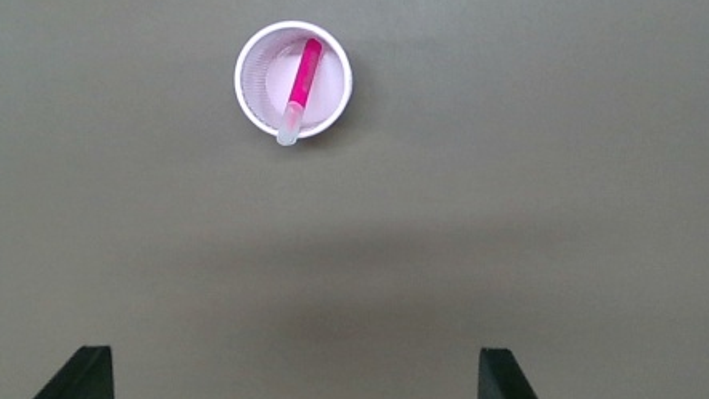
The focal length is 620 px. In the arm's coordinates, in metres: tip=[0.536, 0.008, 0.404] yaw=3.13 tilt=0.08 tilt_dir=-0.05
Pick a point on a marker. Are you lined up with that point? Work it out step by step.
Marker: at (304, 85)
Where the gripper would land: (360, 158)
Offset right in the image ≈ -0.043 m
Offset up in the image ≈ 0.067 m
Image right, in the arm's axes = (cos(yaw), sin(yaw)) = (cos(3.13), sin(3.13)) = (-1.000, 0.012)
Image up, in the arm's axes = (-sin(yaw), cos(yaw)) = (-0.012, -1.000)
Move = offset right · image right + offset up · image up = -0.043 · (-1.000, 0.012) + 0.067 · (-0.012, -1.000) = (0.042, -0.068) m
New position = tip + move = (0.536, 0.008) + (0.042, -0.068) = (0.578, -0.060) m
Distance to move = √(0.042² + (-0.068)²) = 0.080 m
Lined up (within 0.02 m)? 0.080 ≥ 0.02, so no
